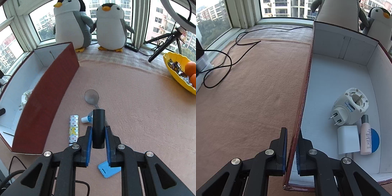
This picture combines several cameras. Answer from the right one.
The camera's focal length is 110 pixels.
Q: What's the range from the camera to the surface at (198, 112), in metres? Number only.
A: 0.195
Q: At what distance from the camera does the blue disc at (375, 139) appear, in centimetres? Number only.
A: 15.4
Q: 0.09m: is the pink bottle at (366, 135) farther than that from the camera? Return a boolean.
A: true
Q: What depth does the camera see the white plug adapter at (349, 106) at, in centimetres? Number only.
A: 15.7
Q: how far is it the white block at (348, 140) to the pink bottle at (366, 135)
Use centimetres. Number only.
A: 3.5
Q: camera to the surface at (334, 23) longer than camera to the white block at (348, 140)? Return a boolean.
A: true
